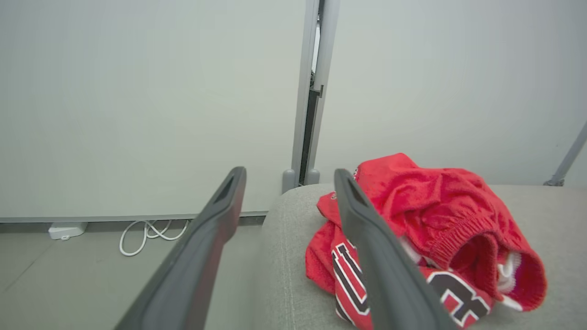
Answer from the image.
What's the range from the camera to the shorts at (435, 201)?
(A) 40 cm
(B) 20 cm
(C) 78 cm
(D) 10 cm
Answer: (B)
Report the depth value at the point at (268, 125).
(A) 30 cm
(B) 286 cm
(C) 64 cm
(D) 135 cm
Answer: (C)
please estimate depth for the point at (75, 317)
(A) 100 cm
(B) 49 cm
Answer: (B)
Which of the point at (323, 200) or the point at (277, 31) is the shorter distance from the camera?
(A) the point at (277, 31)
(B) the point at (323, 200)
Answer: (B)
Estimate how far from the lens the point at (339, 22) is.
(A) 30 cm
(B) 54 cm
Answer: (B)
distance camera the point at (421, 52)
(A) 59 cm
(B) 23 cm
(C) 37 cm
(D) 14 cm
Answer: (A)
Checking: how far is the point at (364, 32) from my camera right now?
(A) 56 cm
(B) 80 cm
Answer: (A)
Estimate, in the real 3D scene, the distance from the shorts at (435, 201) to the point at (75, 317).
(A) 234 cm
(B) 134 cm
(C) 77 cm
(D) 406 cm
Answer: (C)
